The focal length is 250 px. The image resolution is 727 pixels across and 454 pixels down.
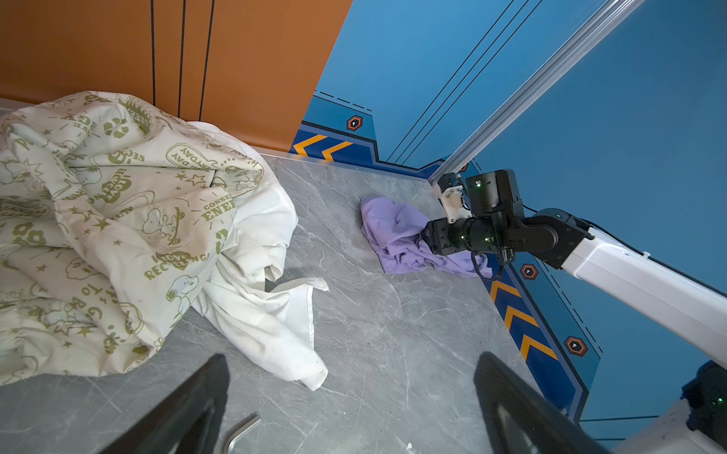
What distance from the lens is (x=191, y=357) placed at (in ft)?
1.084

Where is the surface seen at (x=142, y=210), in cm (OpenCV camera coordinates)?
(-25.3, -1.3, 30.2)

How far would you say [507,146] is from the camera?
805 millimetres

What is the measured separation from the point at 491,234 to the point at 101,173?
55.2 centimetres

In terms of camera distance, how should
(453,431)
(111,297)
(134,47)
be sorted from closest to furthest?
(111,297) < (134,47) < (453,431)

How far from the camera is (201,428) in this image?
79 mm

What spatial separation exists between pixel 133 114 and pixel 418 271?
62.7 centimetres

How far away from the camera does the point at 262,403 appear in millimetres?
344

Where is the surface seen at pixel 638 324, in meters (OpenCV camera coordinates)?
(0.640, 0.216, 0.574)

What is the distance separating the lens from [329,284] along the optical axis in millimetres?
496

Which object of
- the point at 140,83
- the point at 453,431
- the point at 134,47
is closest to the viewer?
the point at 134,47

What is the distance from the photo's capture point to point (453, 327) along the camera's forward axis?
24.10 inches

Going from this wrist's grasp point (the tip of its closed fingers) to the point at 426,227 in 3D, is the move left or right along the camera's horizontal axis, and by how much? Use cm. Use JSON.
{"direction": "right", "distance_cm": 15.8}

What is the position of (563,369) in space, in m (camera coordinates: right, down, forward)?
(0.557, 0.366, 0.678)

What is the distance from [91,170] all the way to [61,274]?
0.457 feet

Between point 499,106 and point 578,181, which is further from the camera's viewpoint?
point 499,106

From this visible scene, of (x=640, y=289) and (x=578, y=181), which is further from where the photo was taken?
(x=578, y=181)

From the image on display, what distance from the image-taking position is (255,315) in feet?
1.146

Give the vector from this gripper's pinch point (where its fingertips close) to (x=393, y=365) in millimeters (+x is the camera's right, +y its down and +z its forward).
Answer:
(73, 200, 382)

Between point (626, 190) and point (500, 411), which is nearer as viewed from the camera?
point (500, 411)

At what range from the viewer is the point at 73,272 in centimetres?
25.0

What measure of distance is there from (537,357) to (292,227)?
773mm

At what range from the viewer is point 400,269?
24.30 inches

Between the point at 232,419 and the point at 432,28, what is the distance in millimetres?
711

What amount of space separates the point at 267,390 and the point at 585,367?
77.3 cm

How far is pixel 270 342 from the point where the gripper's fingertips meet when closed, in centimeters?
28.3

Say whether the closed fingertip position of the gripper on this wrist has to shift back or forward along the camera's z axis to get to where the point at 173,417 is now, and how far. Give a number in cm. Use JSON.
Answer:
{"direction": "back", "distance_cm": 3.0}
